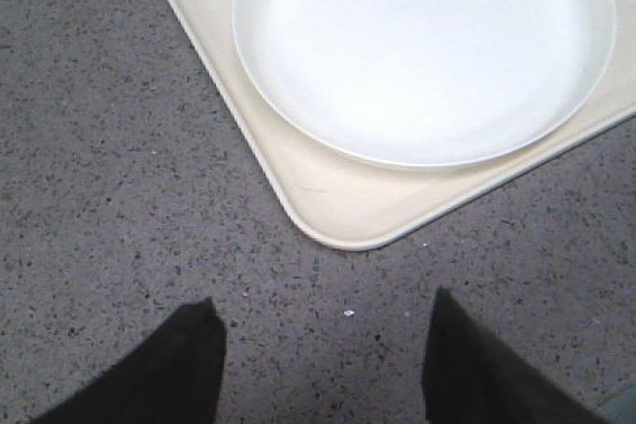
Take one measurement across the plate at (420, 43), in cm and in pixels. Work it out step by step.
Physical span ~ 17.9 cm
Edges: (236, 43), (613, 43)
Apparent span = 613 - 236 = 377 px
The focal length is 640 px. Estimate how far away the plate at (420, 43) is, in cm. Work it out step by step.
Distance from the camera = focal length * physical span / apparent span = 640 * 17.9 / 377 = 30.4 cm
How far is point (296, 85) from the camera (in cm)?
31.8
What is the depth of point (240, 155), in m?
0.306
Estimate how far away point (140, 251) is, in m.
0.287
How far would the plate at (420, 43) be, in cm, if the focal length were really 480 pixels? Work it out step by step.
Distance from the camera = focal length * physical span / apparent span = 480 * 17.9 / 377 = 22.8 cm
